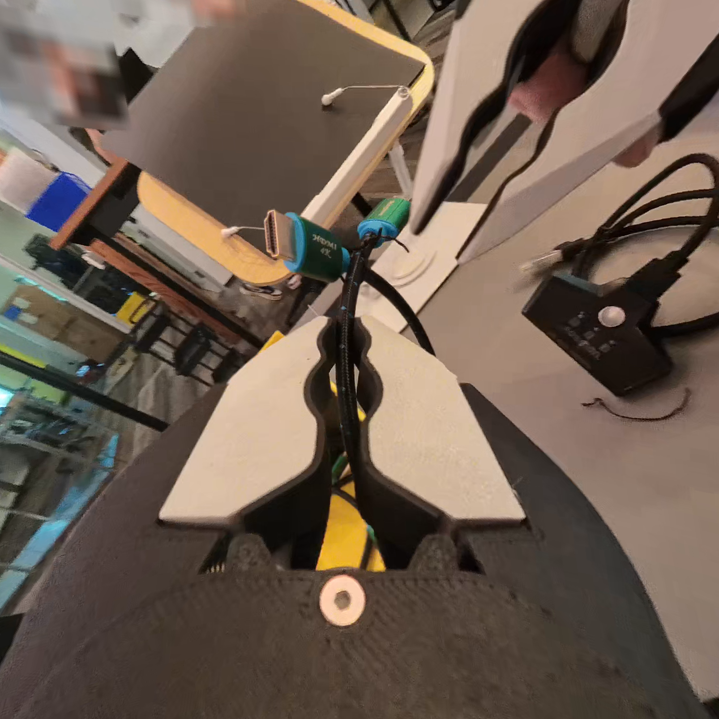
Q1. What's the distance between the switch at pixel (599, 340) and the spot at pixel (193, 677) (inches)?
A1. Straight line: 11.5 inches.

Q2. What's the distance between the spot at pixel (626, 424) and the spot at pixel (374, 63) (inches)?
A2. Straight line: 17.8 inches.

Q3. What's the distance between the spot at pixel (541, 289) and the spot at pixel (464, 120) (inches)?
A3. Straight line: 7.5 inches.

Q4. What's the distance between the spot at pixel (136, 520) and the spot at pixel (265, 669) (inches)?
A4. Straight line: 1.3 inches.

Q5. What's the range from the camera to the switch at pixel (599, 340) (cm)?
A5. I'd estimate 26.0 centimeters.

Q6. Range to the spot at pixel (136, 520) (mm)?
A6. 62 millimeters, roughly.

